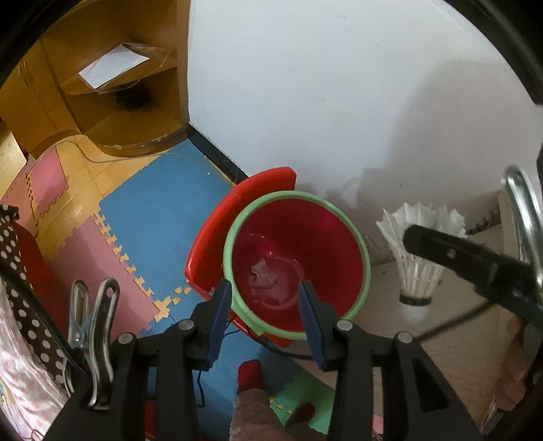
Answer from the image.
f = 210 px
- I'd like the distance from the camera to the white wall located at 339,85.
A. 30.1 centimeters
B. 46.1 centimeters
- A. 30.1 centimeters
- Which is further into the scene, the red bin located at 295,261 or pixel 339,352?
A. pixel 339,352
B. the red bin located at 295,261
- B. the red bin located at 295,261
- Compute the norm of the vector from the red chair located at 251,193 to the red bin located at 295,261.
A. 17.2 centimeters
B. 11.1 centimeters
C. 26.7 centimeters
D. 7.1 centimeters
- C. 26.7 centimeters
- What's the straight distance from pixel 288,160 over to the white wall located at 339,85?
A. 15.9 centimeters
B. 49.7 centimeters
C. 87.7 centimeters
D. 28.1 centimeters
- D. 28.1 centimeters
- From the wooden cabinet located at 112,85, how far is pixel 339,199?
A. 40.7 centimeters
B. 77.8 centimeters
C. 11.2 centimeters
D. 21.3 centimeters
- B. 77.8 centimeters
